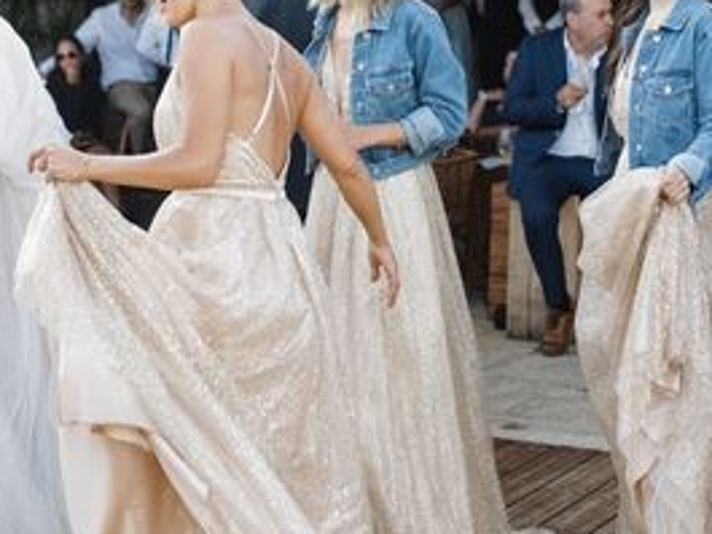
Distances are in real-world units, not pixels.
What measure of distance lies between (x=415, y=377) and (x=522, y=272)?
148 inches

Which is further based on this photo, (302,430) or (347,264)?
(347,264)

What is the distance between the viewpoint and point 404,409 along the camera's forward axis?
5.30 metres

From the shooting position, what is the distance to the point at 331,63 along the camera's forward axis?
18.1 ft

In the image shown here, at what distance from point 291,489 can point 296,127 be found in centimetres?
83

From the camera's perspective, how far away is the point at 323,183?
5.39 m

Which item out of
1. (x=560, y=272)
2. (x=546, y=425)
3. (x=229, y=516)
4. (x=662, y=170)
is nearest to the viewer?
(x=229, y=516)

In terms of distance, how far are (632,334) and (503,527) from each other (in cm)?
92

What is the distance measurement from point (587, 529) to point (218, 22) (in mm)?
2424

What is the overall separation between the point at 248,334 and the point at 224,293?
0.10 meters

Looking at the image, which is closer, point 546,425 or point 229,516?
point 229,516

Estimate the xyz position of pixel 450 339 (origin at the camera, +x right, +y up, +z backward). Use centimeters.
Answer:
(26, -20, -537)

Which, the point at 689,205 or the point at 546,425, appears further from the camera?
the point at 546,425

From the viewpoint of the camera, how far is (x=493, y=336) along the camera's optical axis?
915cm

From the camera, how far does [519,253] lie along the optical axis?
9005 mm

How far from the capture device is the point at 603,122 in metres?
5.62

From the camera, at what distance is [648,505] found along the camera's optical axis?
4.96m

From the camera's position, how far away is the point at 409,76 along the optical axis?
5.43 meters

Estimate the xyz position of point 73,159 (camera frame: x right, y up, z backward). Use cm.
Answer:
(-60, 23, -413)

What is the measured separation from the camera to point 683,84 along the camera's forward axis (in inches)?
197

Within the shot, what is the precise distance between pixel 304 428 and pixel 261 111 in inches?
27.4

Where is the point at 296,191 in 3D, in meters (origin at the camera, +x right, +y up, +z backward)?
(-0.21, 0.26, -6.80)

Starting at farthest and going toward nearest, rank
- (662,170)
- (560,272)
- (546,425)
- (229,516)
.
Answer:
(560,272) > (546,425) > (662,170) > (229,516)
